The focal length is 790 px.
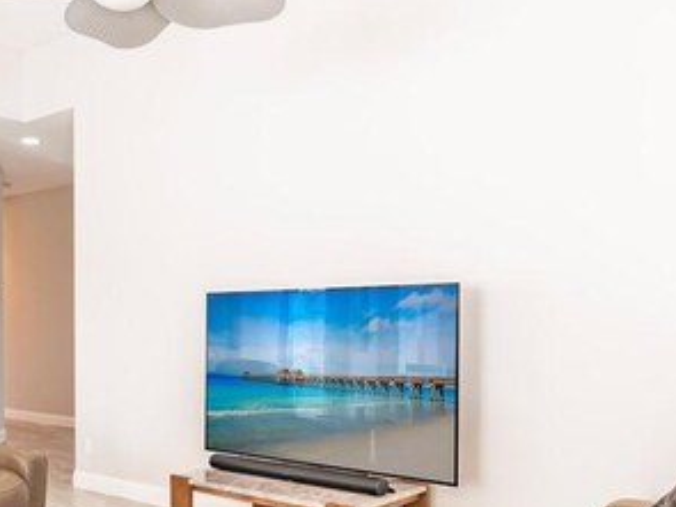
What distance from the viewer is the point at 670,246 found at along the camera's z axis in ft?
11.2

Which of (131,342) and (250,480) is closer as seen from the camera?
(250,480)

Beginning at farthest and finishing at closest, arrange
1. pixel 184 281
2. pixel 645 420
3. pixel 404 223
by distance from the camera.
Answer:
pixel 184 281, pixel 404 223, pixel 645 420

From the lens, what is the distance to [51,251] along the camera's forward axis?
9.46 metres

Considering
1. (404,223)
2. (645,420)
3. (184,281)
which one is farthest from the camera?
(184,281)

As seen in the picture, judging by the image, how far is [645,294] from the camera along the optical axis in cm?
344

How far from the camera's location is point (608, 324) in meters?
3.51

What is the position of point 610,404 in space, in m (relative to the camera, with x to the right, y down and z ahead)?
(1.18, 0.67, 3.48)

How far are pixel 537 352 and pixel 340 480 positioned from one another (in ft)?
3.67

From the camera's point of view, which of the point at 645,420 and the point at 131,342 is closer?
the point at 645,420

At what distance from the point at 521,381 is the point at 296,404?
1.15 m

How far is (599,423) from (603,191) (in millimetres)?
1014

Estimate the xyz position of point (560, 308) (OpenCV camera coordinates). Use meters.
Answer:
(1.00, 0.26, 3.64)

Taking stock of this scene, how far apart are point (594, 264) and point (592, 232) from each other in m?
0.14

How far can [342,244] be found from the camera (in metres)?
4.34

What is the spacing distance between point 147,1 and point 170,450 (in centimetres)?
324

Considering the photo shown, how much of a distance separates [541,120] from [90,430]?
3.80m

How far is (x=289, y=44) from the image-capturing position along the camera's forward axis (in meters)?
4.70

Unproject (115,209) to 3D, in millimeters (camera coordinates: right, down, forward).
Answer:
(-1572, -299, 5539)

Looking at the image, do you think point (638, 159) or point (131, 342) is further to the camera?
point (131, 342)

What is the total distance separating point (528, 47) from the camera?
151 inches

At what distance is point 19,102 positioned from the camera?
6.35 m

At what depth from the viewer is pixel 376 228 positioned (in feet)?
13.9
